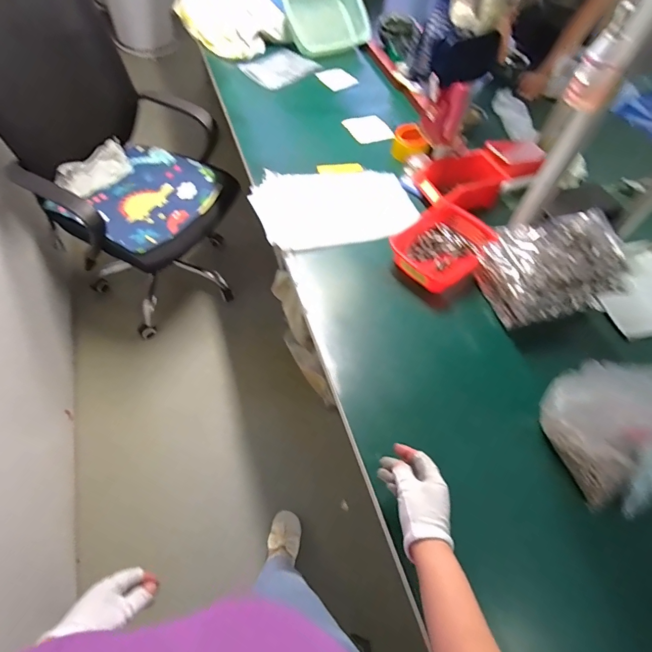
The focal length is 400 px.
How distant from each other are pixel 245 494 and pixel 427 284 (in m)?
0.790

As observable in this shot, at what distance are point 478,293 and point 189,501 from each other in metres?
0.910

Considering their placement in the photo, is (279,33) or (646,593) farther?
(279,33)

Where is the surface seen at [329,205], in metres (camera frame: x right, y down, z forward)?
(0.008, -0.287, 0.947)

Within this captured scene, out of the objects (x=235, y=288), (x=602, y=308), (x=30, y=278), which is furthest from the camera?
(x=235, y=288)

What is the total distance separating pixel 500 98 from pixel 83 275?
1.580 metres

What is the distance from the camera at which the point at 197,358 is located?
4.535 ft

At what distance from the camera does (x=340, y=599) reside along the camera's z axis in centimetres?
92.6

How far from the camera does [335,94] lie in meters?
1.214

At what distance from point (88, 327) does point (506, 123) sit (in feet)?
5.258

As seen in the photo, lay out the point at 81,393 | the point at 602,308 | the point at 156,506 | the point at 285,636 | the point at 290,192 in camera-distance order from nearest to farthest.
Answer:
the point at 285,636, the point at 602,308, the point at 290,192, the point at 156,506, the point at 81,393

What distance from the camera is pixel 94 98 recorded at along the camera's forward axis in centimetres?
122.6

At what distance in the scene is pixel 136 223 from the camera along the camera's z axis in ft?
4.022

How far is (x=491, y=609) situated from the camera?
29.67 inches

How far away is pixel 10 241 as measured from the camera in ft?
3.849

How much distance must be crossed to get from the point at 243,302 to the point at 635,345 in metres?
1.235

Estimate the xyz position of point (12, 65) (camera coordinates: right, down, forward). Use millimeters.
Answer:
(-844, -700, 1065)

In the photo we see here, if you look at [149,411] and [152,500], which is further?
[149,411]

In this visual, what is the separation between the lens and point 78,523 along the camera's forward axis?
1038 millimetres

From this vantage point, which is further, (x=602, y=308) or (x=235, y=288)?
(x=235, y=288)

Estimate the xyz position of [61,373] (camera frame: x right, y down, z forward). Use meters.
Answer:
(-0.820, 0.146, 1.226)

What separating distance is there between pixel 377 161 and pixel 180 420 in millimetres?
923

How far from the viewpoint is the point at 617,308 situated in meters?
0.793
